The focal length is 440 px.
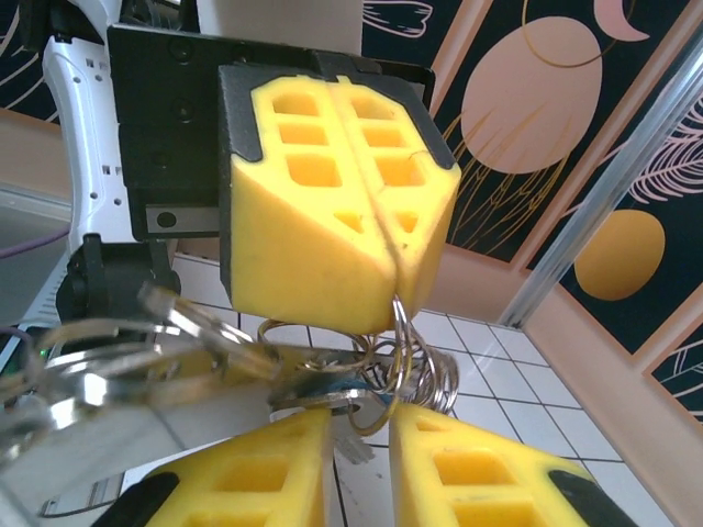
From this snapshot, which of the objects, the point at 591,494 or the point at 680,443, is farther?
the point at 680,443

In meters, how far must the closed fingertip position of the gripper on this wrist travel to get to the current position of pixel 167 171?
0.092

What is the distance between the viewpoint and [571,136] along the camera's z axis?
0.769 meters

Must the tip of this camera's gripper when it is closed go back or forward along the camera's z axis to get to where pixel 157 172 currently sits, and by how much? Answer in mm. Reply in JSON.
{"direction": "forward", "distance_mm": 35}

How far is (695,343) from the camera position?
0.658m

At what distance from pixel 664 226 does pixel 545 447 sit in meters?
0.435

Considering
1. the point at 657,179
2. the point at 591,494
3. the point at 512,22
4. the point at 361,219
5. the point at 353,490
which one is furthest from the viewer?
the point at 657,179

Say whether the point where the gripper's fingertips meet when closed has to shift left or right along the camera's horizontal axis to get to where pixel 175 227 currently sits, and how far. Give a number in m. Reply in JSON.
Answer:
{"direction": "left", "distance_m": 0.061}

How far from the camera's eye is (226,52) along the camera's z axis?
0.115 metres

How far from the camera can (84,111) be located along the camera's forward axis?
14.72 inches

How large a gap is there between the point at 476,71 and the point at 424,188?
0.677m

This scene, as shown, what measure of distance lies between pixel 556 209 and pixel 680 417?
408 mm

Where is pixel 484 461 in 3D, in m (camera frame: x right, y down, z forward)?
(0.022, 0.031, 0.070)

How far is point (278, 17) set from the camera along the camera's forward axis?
12.7cm

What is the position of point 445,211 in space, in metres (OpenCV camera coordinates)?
(0.019, -0.012, 0.088)

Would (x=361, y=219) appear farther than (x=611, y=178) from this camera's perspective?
No

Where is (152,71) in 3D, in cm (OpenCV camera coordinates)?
(-5.1, -5.0, 11.0)

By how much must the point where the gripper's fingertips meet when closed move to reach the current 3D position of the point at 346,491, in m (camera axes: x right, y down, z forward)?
(-0.007, 0.190, 0.340)

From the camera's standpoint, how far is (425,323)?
777 millimetres

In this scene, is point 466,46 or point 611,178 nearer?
point 466,46

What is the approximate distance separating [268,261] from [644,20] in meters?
0.868

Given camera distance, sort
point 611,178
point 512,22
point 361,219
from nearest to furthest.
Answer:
1. point 361,219
2. point 512,22
3. point 611,178

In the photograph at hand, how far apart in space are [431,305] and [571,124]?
16.70 inches

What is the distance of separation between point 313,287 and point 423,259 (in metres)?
0.021

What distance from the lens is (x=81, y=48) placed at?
384 mm

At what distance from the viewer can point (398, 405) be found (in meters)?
0.087

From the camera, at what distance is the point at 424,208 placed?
0.085 meters
